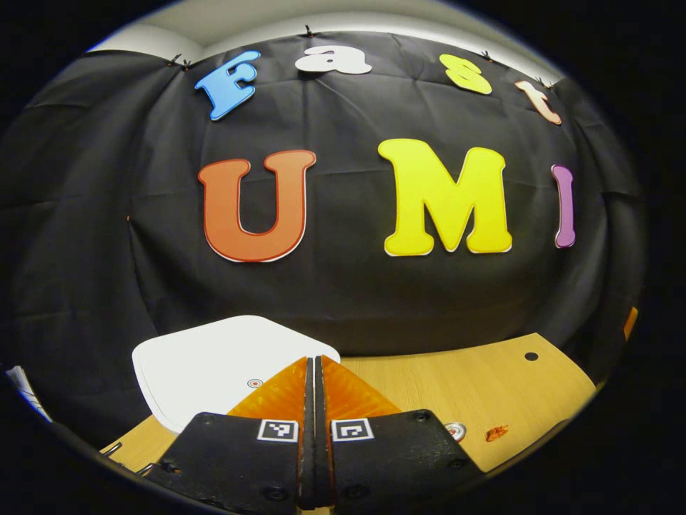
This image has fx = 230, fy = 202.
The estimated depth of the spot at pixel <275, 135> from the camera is 47.0 cm.
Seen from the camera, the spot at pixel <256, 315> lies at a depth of 52.8 cm.
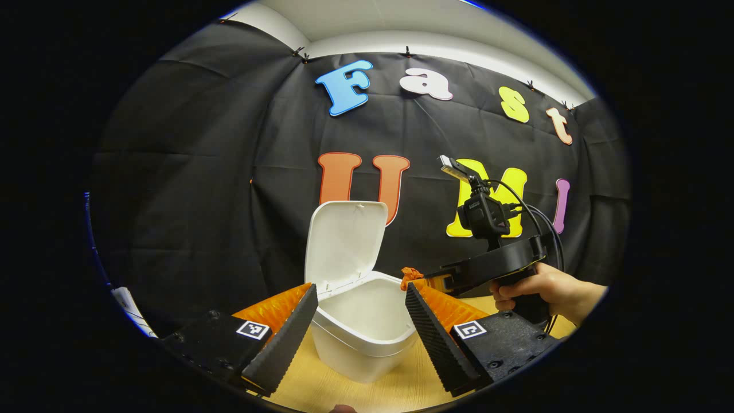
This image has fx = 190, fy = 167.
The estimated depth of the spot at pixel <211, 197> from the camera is 44.7 cm.
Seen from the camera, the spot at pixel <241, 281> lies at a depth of 54.9 cm.
